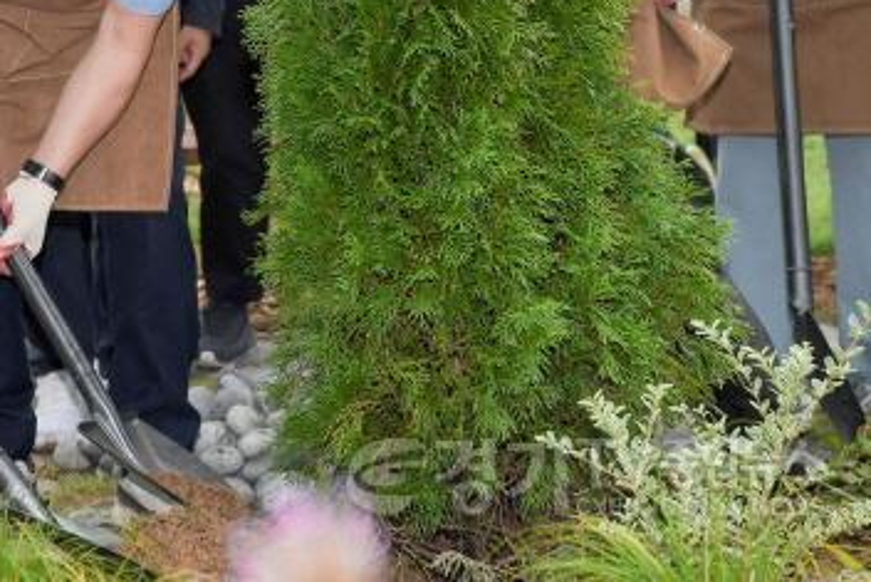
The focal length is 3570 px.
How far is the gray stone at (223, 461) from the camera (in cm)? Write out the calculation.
Opposite edges: (199, 458), (243, 458)
Real span ≈ 10.6 cm
Span in pixels = 243 − 199 = 44 px
Depth = focal length × real span ÷ span in pixels = 3570 × 10.6 ÷ 44 = 860.0 cm
